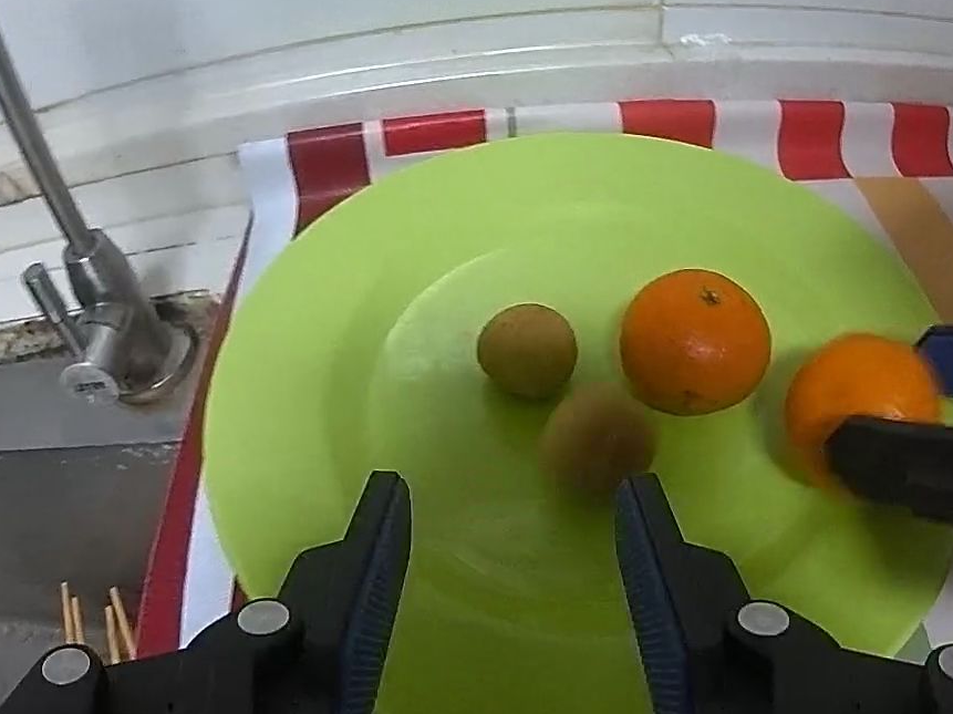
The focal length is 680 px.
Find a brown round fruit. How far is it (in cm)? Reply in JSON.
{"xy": [522, 343], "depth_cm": 17.9}
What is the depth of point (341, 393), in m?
0.189
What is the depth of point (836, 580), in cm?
13.9
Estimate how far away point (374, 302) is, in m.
0.212
